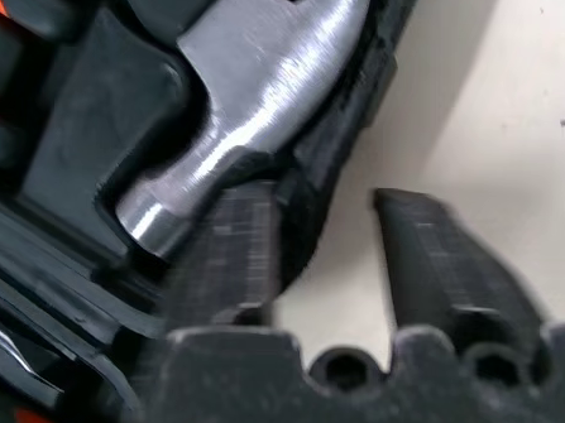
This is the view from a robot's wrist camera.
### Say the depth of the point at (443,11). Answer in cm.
I'd say 11.9 cm.

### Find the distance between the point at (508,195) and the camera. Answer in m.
0.114 m, roughly.

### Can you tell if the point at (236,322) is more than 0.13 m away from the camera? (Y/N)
N

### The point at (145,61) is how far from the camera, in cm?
I'd say 10.4 cm.

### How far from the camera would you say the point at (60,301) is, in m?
Maybe 0.116 m.

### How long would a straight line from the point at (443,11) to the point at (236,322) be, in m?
0.095 m

